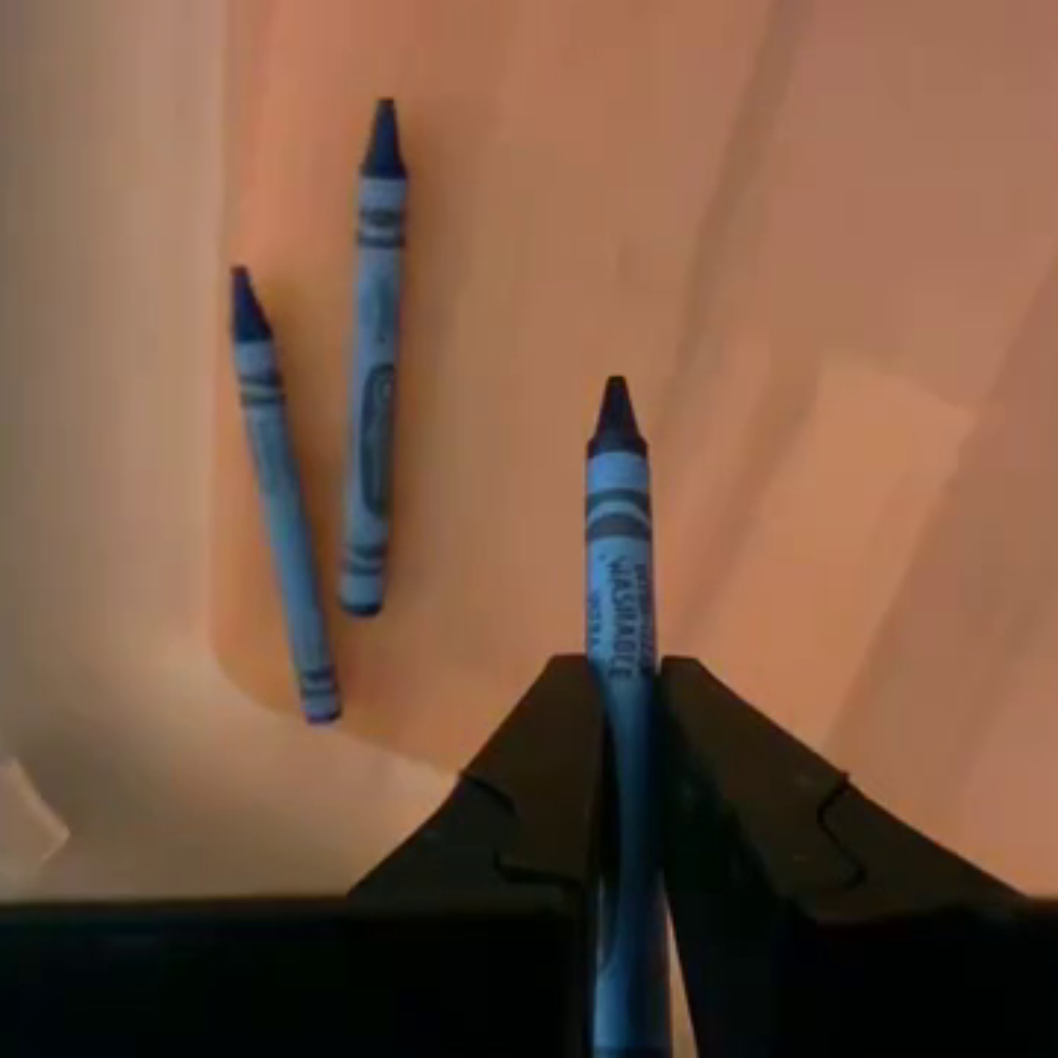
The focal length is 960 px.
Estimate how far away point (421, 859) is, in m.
0.062
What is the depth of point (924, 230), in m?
0.139
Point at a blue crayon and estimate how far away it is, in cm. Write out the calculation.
Location: (257, 368)
Opposite edges: (237, 268), (326, 720)
Apparent size = √((326 − 237)² + (720 − 268)²) = 461 px
Physical size ≈ 9.1 cm
Distance from the camera = focal length × physical size ÷ apparent size = 960 × 9.1 ÷ 461 = 19.0 cm
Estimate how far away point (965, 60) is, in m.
0.130
